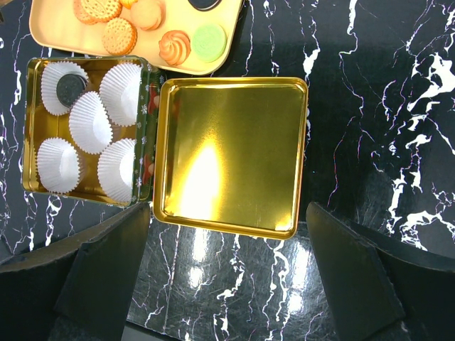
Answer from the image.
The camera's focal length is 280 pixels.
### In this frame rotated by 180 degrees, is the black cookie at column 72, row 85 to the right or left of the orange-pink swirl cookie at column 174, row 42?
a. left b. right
b.

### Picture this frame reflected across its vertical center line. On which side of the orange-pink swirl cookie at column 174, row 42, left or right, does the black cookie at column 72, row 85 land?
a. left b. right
b.

